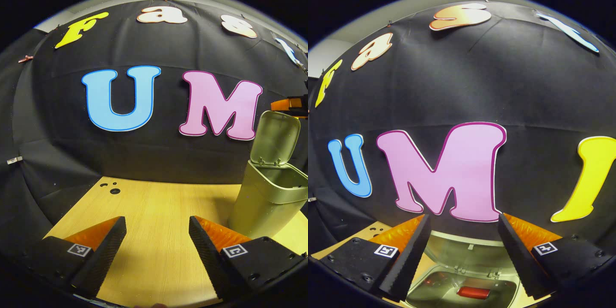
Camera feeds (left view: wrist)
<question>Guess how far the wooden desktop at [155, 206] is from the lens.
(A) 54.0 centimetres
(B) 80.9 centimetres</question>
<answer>(A)</answer>
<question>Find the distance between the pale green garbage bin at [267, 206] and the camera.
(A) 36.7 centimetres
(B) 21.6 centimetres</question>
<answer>(B)</answer>
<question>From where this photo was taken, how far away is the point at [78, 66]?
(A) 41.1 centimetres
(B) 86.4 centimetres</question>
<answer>(A)</answer>
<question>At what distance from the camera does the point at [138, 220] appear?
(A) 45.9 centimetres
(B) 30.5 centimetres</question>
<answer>(A)</answer>
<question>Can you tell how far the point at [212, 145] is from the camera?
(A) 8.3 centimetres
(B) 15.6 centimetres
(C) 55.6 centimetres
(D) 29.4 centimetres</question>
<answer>(C)</answer>
